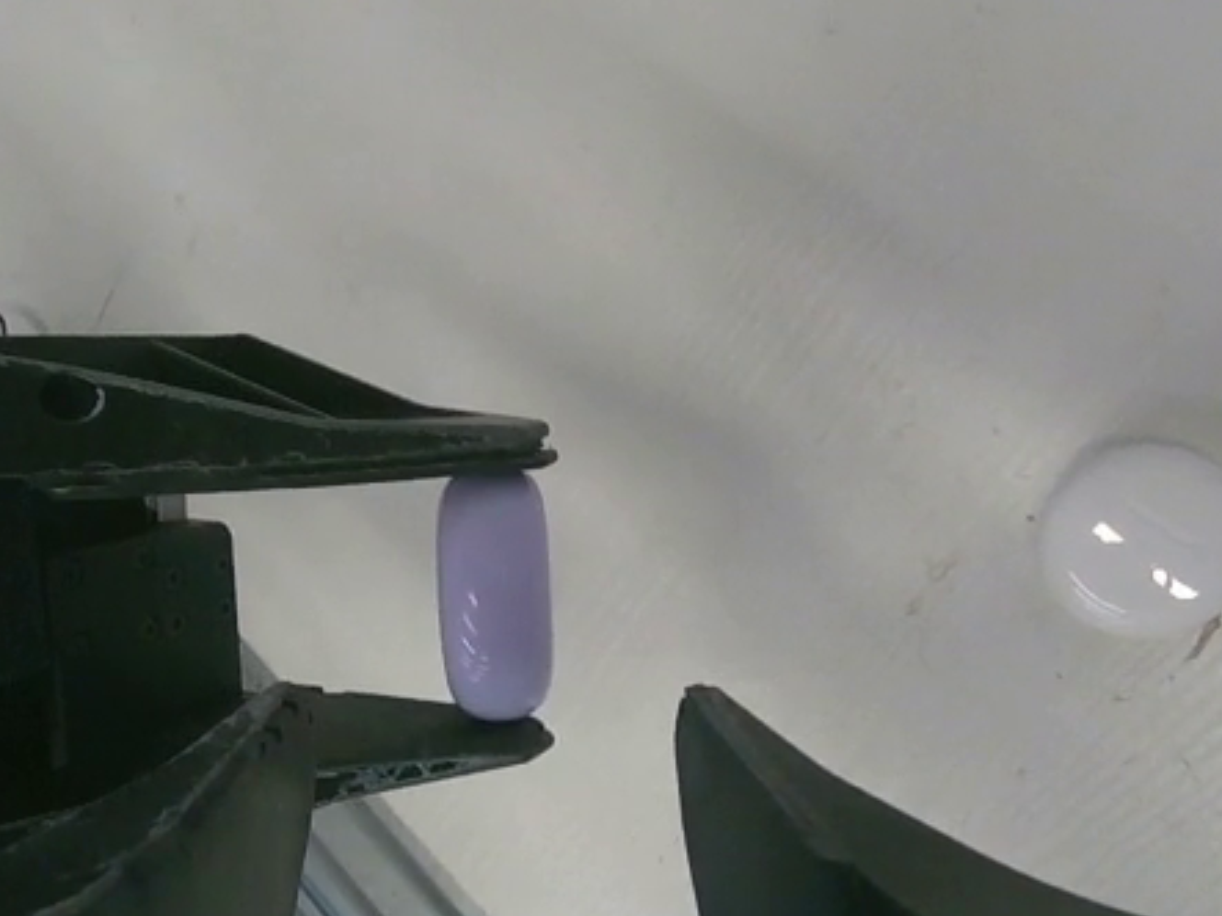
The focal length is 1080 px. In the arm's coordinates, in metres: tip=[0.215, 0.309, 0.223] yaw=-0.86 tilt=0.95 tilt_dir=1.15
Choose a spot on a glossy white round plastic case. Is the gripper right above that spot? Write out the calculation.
Glossy white round plastic case: pixel (1148, 525)
Going straight down, the gripper lands at: (844, 600)
Gap right in the image ≈ 0.080 m
Gap up in the image ≈ 0.024 m
Image right, in the arm's axes = (cos(yaw), sin(yaw)) = (cos(-0.86), sin(-0.86)) = (0.652, -0.758)
Image up, in the arm's axes = (-sin(yaw), cos(yaw)) = (0.758, 0.652)
Move = gap right × image right + gap up × image up = 0.080 × (0.652, -0.758) + 0.024 × (0.758, 0.652) = (0.070, -0.045) m
Goal = tip + move = (0.215, 0.309) + (0.070, -0.045) = (0.285, 0.264) m
Length of the move = √(0.070² + (-0.045)²) = 0.083 m
Lined up (within 0.02 m)? 0.083 ≥ 0.02, so no
